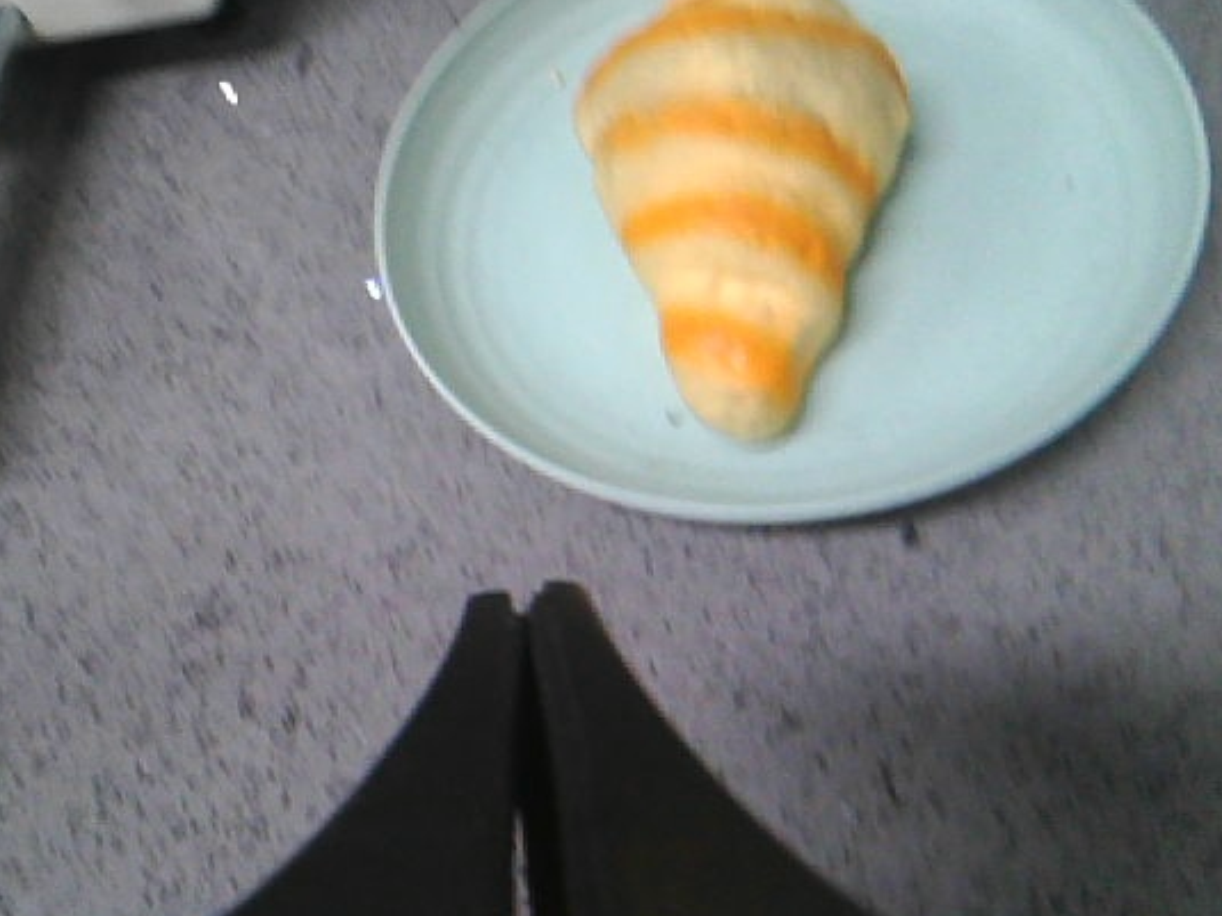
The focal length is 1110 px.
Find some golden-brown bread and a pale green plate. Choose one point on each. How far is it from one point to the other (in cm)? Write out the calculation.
Golden-brown bread: pixel (748, 188), depth ≈ 26.1 cm
Pale green plate: pixel (1033, 350), depth ≈ 26.4 cm
Offset in the image plane ≈ 7.7 cm
Depth offset = 26.4 - 26.1 = 0.3 cm
Total distance = √(offset in the image plane² + depth offset²) = √(7.7² + 0.3²) = 7.7 cm
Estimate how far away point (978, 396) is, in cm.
26.1
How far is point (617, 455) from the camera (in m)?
0.271
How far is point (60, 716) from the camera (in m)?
0.274
